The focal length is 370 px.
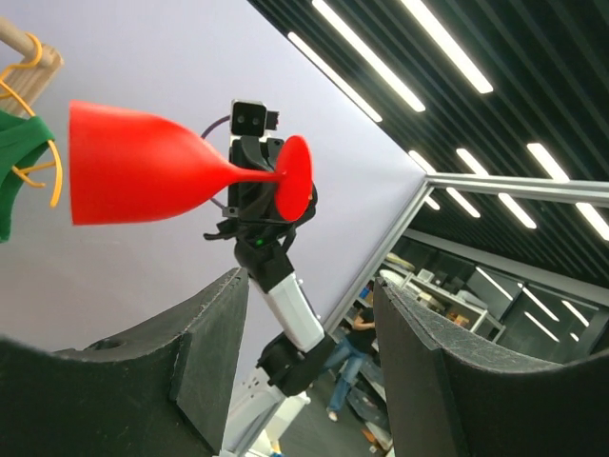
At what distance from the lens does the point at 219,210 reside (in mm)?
870

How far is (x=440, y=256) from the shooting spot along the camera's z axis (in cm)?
533.4

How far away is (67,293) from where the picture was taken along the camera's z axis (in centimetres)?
79.2

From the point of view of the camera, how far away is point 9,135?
0.558 meters

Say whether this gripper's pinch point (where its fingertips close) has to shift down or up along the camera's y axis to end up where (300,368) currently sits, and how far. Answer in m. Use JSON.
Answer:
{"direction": "down", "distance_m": 0.221}

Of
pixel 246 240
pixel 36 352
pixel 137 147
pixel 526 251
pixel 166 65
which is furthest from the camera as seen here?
pixel 526 251

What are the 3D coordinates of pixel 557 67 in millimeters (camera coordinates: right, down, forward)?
(1296, -865, 1928)

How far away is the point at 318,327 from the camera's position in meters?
0.648

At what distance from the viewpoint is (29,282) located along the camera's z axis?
0.763 m

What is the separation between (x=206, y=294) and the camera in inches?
4.40

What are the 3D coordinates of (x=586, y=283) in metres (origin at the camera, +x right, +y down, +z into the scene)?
(3.055, 0.567, 4.059)

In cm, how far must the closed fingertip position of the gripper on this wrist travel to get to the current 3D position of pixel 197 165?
14.2

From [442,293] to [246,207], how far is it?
4.675 meters

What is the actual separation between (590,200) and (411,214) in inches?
18.56

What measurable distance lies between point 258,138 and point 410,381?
38.1 centimetres

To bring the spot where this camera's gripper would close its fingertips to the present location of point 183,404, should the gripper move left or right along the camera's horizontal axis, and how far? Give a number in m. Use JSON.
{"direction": "left", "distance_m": 0.025}

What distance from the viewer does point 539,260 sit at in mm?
4396

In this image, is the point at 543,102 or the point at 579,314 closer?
the point at 543,102

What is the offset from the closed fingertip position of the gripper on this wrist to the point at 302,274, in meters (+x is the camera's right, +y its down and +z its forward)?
(-0.021, 0.091, 0.809)

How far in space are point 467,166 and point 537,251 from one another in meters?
1.552

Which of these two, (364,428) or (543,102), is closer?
(543,102)

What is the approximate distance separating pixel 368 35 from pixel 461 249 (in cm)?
348.2

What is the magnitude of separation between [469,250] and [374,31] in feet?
11.611

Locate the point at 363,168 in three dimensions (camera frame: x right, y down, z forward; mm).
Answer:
(137, -164, 968)

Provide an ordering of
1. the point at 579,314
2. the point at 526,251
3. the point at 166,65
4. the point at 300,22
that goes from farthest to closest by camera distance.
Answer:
the point at 526,251, the point at 579,314, the point at 300,22, the point at 166,65

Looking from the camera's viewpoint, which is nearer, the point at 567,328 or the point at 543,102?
the point at 543,102

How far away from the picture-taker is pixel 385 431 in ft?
13.315
